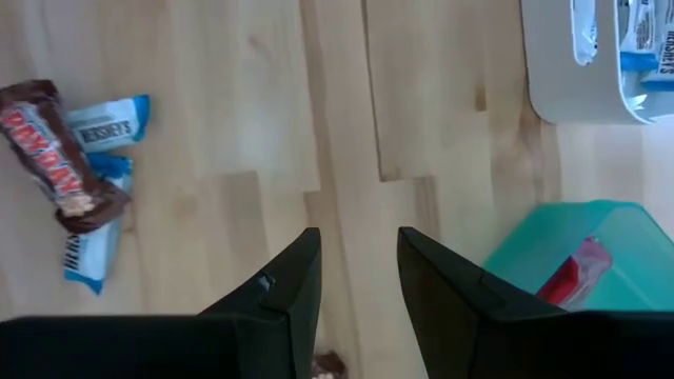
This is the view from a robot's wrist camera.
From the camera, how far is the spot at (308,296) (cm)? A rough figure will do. Looks like 7 cm.
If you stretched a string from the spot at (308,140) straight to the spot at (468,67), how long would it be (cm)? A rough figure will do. Roughly 13 cm in a straight line.
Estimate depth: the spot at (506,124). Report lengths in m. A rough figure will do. It's 0.26 m away.
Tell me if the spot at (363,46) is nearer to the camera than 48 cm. Yes.
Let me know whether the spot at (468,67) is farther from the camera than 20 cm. Yes.
